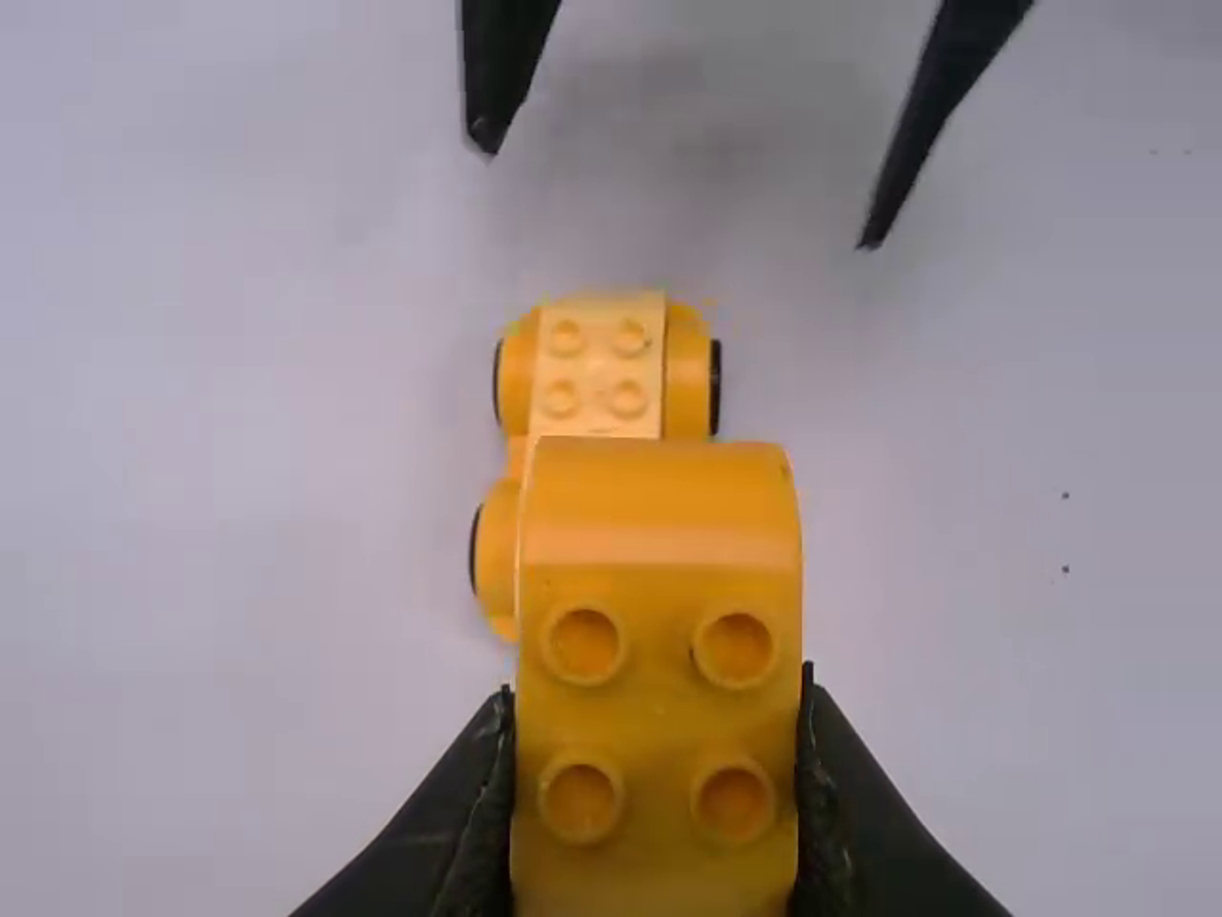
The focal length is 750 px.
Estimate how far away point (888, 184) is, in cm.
16.0
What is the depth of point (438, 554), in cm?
20.9
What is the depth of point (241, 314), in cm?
24.1
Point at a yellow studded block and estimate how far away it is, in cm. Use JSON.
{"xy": [659, 545], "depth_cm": 8.3}
